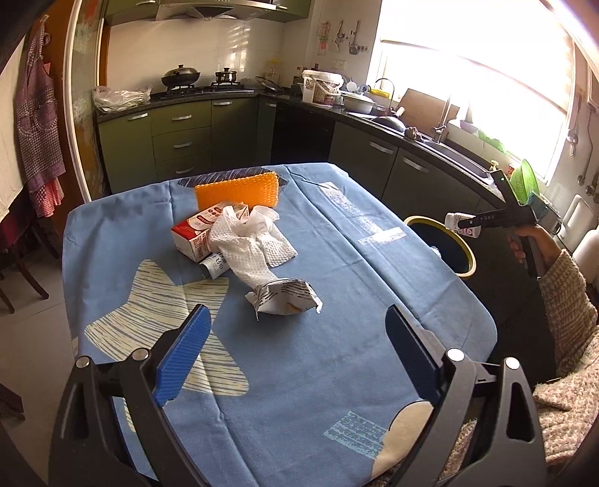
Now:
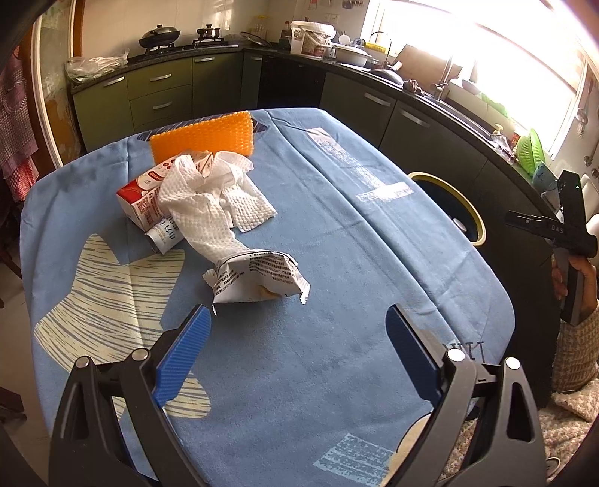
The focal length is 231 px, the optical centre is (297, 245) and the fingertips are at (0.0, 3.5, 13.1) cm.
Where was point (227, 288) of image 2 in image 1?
[267, 302]
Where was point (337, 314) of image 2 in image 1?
[342, 325]
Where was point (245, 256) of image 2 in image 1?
[279, 282]
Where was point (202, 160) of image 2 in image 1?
[241, 210]
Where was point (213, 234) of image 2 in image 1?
[254, 267]
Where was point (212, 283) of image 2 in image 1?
[253, 301]
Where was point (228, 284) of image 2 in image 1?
[267, 299]
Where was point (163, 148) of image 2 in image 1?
[206, 197]
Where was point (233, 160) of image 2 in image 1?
[265, 212]
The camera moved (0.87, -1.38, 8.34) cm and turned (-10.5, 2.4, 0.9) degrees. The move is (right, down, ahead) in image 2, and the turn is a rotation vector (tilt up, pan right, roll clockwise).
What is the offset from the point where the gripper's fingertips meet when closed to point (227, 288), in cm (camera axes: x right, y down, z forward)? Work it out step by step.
Match in image 1: (267, 302)
Lens distortion: too large to triangulate
Depth by eye ≈ 16.3 cm
Right of the camera ≈ -5.2 cm
Down from the camera ≈ 3.2 cm
Offset = (right, down, depth) − fingertips = (-5.2, 3.2, 16.3) − (0.0, 3.5, 13.1) = (-5.2, -0.3, 3.2) cm
Would closing now pinch that exact spot? no
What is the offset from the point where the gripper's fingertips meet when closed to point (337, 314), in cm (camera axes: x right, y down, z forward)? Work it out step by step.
Match in image 1: (342, 325)
Lens distortion: too large to triangulate
Depth by eye ≈ 19.2 cm
Right of the camera ≈ 3.5 cm
Down from the camera ≈ 6.0 cm
Offset = (right, down, depth) − fingertips = (3.5, 6.0, 19.2) − (0.0, 3.5, 13.1) = (3.5, 2.5, 6.1) cm
Would closing now pinch that exact spot? no
